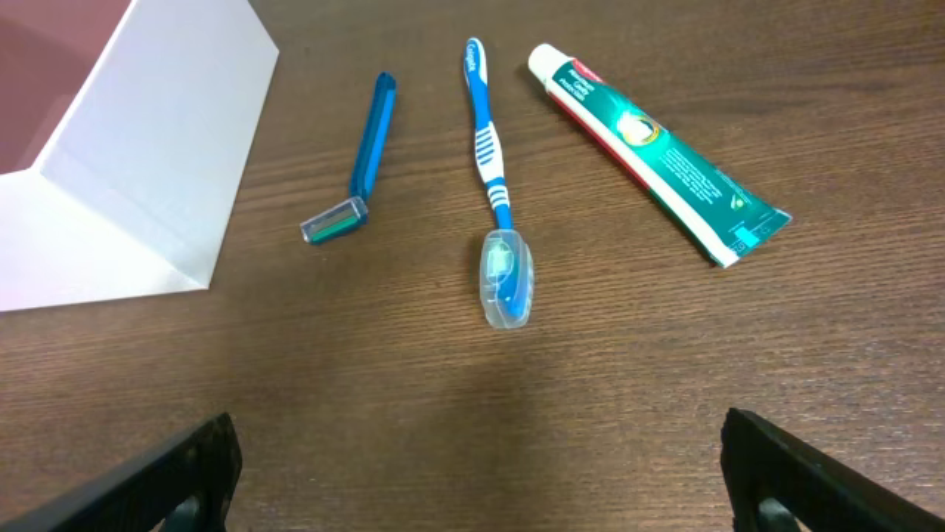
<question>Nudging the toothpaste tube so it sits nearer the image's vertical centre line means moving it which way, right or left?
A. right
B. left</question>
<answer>B</answer>
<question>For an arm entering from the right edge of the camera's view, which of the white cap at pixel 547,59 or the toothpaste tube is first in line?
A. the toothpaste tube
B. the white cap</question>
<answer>A</answer>
